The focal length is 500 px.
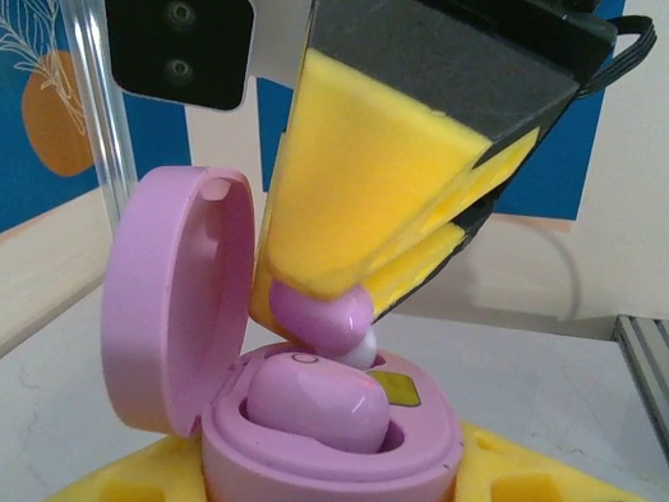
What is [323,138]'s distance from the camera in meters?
0.081

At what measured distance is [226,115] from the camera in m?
0.693

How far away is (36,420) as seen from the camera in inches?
19.08

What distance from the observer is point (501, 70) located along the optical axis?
0.311ft

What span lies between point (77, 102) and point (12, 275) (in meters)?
0.253

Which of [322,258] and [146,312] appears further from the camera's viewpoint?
[322,258]

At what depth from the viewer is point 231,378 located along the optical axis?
7.9 centimetres

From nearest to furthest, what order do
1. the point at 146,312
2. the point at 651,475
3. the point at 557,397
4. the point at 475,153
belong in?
the point at 146,312 → the point at 475,153 → the point at 651,475 → the point at 557,397

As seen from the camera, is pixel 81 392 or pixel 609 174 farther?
pixel 609 174

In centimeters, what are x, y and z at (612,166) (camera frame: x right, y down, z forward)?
(32.4, -9.8, 58.9)

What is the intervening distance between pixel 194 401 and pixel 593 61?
107 millimetres

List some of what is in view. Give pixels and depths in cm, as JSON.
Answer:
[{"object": "pink earbud", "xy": [321, 318], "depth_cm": 8.6}, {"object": "lid", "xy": [166, 305], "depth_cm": 5.7}, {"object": "pink case", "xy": [326, 484], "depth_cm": 5.8}]

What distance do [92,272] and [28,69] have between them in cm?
29.1

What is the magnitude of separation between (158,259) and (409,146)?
4.2cm

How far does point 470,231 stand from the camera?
14.6cm

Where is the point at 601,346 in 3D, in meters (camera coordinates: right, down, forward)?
(0.318, 0.114, 0.594)

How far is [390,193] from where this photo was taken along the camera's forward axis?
0.081m

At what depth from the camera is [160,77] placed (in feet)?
0.504
